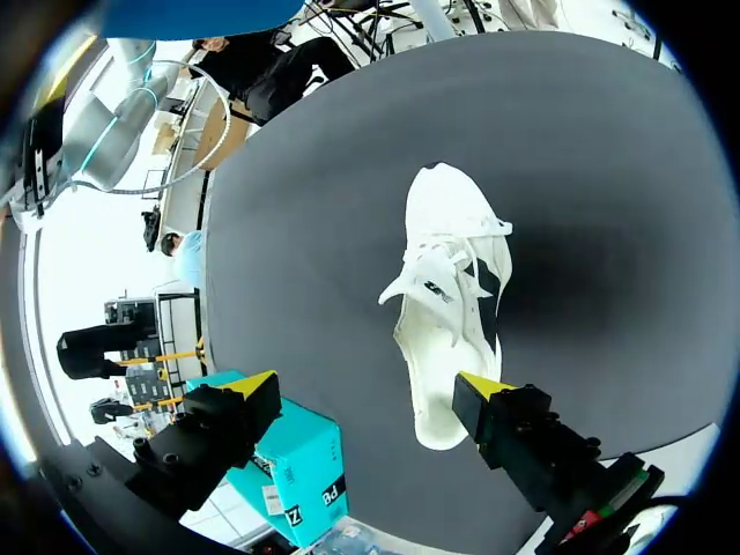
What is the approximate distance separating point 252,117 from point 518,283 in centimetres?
165.3

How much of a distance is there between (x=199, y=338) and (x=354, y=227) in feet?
10.52

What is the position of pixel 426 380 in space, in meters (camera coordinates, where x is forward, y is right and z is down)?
(0.207, 0.053, 0.089)

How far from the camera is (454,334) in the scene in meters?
0.14

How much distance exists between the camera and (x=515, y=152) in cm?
22.6

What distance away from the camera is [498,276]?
22.0 cm

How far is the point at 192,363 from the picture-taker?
2458 mm

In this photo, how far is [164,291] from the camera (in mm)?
2113

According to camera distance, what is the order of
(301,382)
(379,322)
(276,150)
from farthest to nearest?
(276,150) → (301,382) → (379,322)

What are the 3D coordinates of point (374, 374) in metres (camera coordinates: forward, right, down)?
(0.338, 0.009, 0.132)

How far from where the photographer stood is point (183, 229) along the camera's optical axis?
2.36 meters

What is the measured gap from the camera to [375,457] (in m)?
0.34

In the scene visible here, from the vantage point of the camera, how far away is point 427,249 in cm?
20.1

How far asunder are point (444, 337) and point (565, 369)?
0.17 metres

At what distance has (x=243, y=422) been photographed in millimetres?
65

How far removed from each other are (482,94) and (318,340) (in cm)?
46.5

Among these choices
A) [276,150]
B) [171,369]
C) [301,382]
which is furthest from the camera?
[171,369]

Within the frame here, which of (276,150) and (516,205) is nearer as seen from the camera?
(516,205)

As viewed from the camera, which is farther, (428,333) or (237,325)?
(237,325)

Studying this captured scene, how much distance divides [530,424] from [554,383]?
23.9cm

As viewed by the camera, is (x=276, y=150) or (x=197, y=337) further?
(x=197, y=337)

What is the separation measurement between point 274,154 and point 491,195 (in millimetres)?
472

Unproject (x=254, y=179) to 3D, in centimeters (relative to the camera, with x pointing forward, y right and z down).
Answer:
(52.4, -28.1, -25.8)
